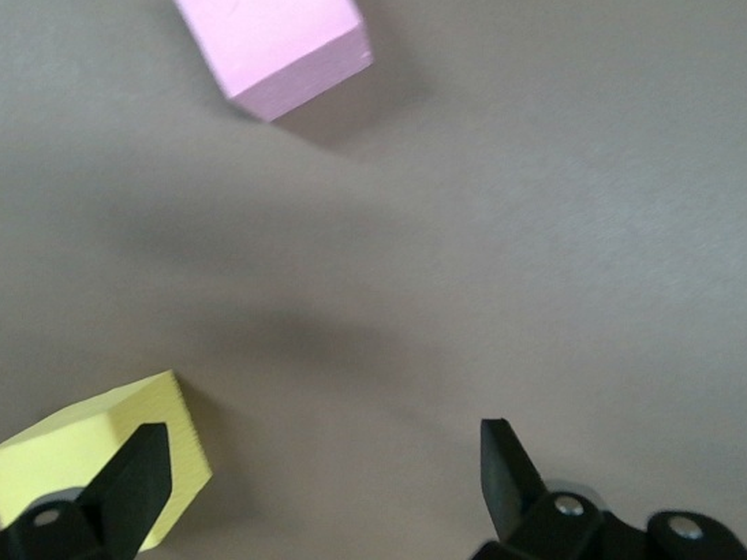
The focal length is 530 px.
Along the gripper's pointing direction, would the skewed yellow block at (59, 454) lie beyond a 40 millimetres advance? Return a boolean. true
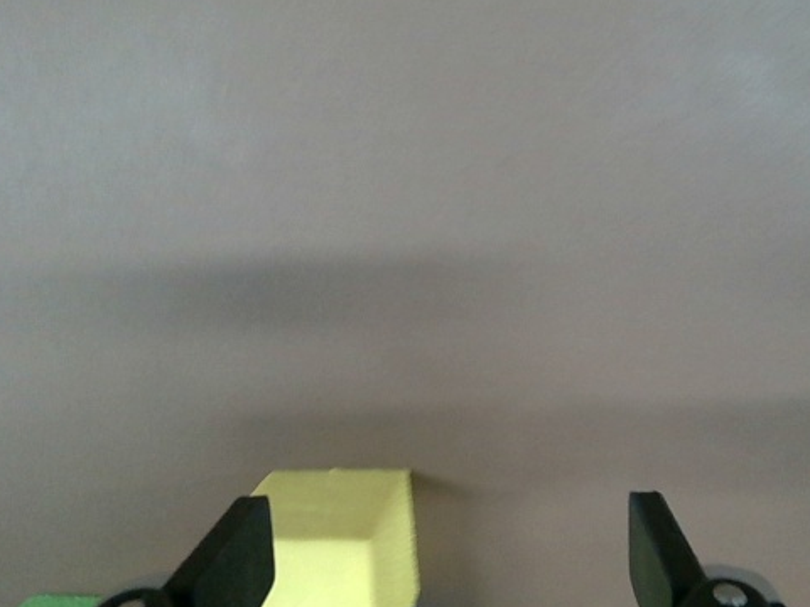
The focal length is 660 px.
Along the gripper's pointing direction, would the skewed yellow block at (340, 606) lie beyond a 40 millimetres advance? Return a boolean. true
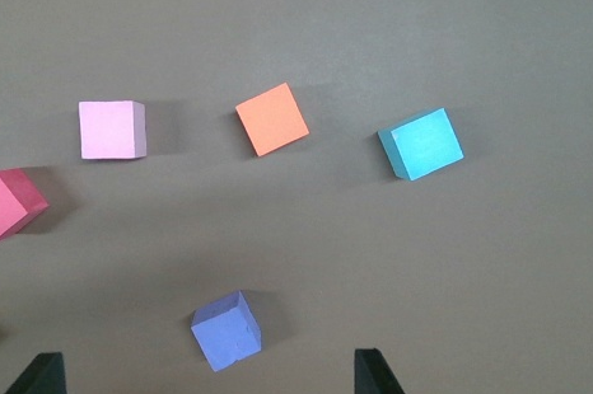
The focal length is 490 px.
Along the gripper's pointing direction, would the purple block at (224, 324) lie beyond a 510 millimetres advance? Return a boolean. false
